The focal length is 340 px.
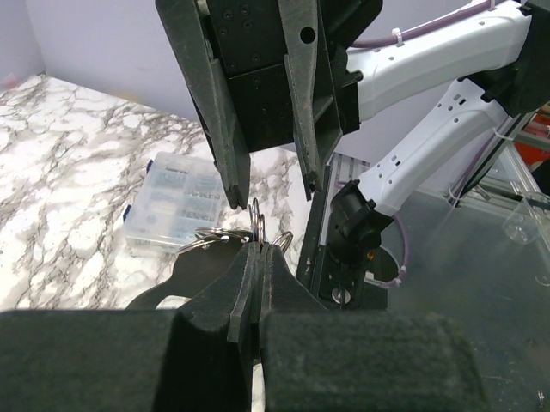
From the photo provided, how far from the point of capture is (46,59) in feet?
2.667

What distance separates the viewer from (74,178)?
59.7 centimetres

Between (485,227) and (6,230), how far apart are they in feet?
2.989

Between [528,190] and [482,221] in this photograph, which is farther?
[528,190]

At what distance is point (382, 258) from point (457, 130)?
0.947 ft

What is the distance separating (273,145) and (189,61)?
7.6 centimetres

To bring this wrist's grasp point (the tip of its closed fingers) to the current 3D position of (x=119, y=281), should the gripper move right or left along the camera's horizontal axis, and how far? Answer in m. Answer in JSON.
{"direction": "left", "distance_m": 0.221}

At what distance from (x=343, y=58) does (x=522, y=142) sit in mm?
1239

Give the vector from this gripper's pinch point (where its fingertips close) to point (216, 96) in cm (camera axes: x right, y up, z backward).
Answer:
(-2.4, 7.6, -1.9)

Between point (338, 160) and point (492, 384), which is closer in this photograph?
point (492, 384)

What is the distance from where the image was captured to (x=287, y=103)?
206 mm

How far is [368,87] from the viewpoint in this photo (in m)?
0.313

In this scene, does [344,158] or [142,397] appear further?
[344,158]

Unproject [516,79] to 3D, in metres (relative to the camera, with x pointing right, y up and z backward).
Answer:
(0.253, 0.139, -0.354)

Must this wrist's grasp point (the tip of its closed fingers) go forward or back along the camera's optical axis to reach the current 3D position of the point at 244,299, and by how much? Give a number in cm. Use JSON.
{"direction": "back", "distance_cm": 6.0}

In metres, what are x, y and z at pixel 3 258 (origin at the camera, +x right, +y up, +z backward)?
(-0.384, -0.068, -0.467)

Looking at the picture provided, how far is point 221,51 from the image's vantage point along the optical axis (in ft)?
0.607

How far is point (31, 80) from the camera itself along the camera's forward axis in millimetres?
780

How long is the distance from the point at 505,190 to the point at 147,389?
1052 millimetres

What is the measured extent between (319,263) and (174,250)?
0.241 meters

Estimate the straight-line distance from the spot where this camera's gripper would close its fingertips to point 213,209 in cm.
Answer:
43.4

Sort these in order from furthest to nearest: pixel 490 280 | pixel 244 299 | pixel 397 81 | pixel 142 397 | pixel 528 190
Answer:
pixel 528 190, pixel 490 280, pixel 397 81, pixel 244 299, pixel 142 397

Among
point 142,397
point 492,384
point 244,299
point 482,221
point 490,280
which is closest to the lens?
point 142,397

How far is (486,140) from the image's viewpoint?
0.696 meters

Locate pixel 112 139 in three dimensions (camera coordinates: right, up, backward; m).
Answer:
(-0.343, 0.146, -0.692)

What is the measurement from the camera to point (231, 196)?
0.159 m

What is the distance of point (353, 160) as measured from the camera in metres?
0.824
